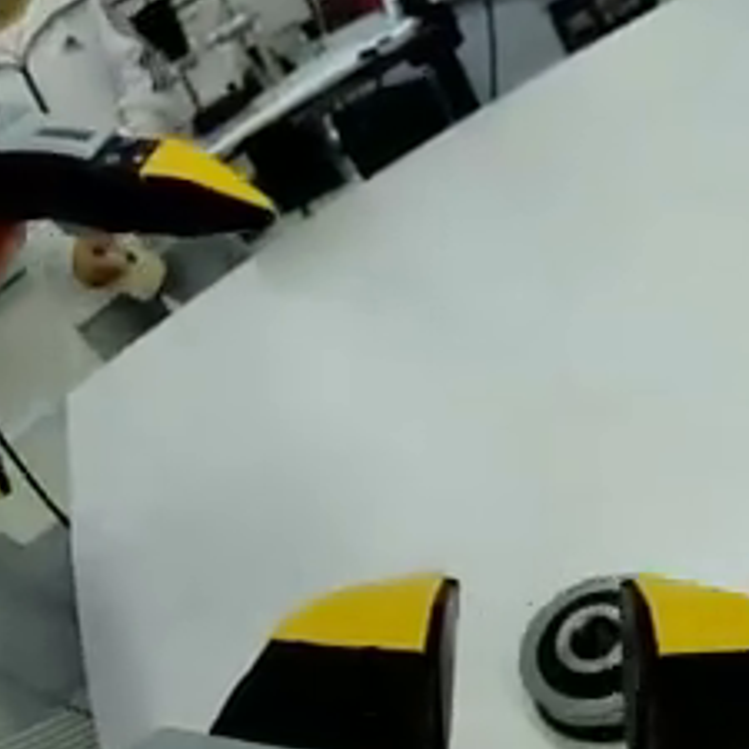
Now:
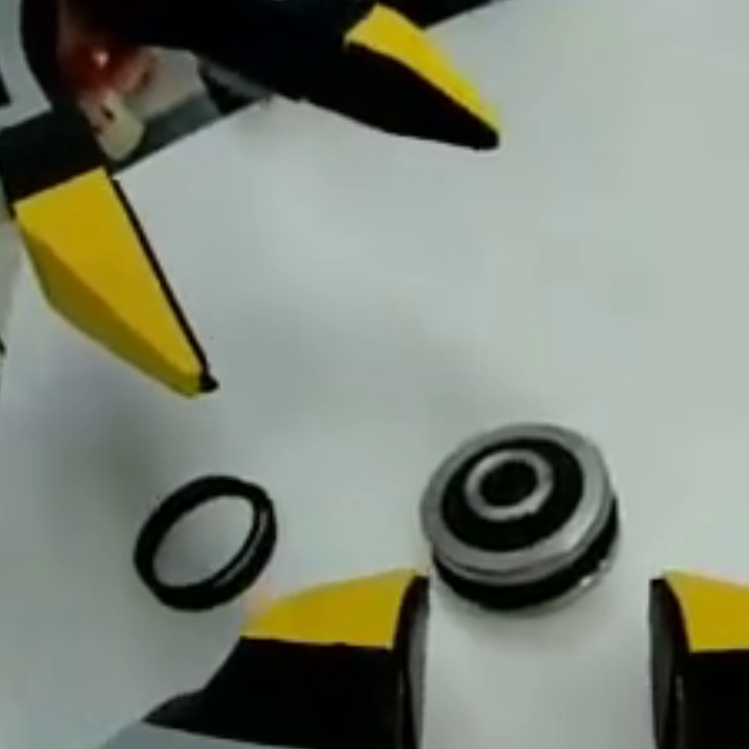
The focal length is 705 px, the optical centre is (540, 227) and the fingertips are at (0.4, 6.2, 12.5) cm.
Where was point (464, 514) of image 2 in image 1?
[557, 666]
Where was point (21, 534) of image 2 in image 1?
[120, 682]
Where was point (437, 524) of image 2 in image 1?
[533, 672]
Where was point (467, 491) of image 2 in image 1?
[559, 645]
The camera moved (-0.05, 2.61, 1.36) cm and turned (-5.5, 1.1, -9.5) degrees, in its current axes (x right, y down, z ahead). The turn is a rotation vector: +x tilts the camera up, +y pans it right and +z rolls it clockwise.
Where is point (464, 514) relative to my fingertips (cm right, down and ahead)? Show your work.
Same point in image 1: (557, 666)
Lens distortion: too large to triangulate
Depth ≈ 14.0 cm
Right of the camera ≈ -1.6 cm
Down from the camera ≈ 6.1 cm
From the fingertips = (right, down, depth) - fingertips = (-1.6, 6.1, 14.0) - (0.4, 6.2, 12.5) = (-2.0, -0.1, 1.5) cm
Would the fingertips close on that exact spot? maybe
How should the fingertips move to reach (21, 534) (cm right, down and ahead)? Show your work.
Same point in image 1: (120, 682)
Lens distortion: too large to triangulate
Depth ≈ 17.6 cm
Right of the camera ≈ -17.8 cm
Down from the camera ≈ 10.5 cm
From the fingertips = (right, down, depth) - fingertips = (-17.8, 10.5, 17.6) - (0.4, 6.2, 12.5) = (-18.2, 4.3, 5.1) cm
Would the fingertips close on that exact spot? no
